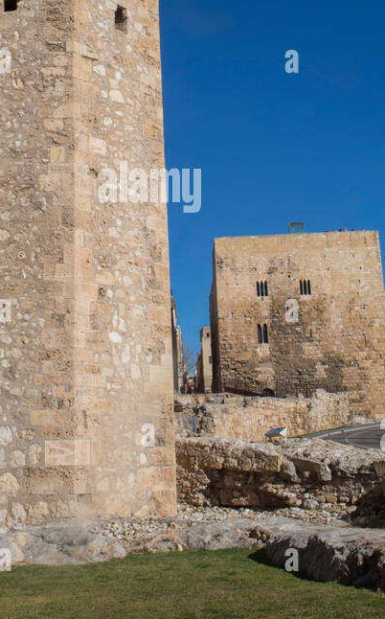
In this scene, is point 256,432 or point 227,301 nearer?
point 256,432

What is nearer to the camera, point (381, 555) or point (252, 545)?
point (381, 555)

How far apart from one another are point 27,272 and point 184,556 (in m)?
3.92

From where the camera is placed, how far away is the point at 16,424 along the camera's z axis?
10760 millimetres

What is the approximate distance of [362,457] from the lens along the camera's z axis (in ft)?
37.8

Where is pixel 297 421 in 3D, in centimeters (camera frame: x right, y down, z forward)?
(446, 472, 3852)

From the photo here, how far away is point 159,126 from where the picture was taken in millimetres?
12587

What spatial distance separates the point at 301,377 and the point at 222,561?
39114 mm

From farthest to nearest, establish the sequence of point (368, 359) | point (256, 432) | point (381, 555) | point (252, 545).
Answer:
point (368, 359), point (256, 432), point (252, 545), point (381, 555)

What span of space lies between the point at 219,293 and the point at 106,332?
37.5 metres

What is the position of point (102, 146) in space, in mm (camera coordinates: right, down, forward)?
(-1208, -2205, 11704)

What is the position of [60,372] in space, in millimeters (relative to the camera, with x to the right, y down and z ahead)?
(-1620, 762, 10848)

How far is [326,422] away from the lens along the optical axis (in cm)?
4153

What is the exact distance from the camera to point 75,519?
10.6 m

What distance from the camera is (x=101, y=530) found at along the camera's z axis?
10661 millimetres

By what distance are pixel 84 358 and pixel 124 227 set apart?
78.5 inches

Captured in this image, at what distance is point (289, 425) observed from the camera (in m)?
37.7

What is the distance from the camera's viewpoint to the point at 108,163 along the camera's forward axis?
11782mm

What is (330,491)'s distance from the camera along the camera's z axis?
38.3ft

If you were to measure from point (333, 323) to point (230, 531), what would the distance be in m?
37.7

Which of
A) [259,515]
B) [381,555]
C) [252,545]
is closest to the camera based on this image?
[381,555]

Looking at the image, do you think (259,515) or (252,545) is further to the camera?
(259,515)

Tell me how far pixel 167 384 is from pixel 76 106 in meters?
3.98
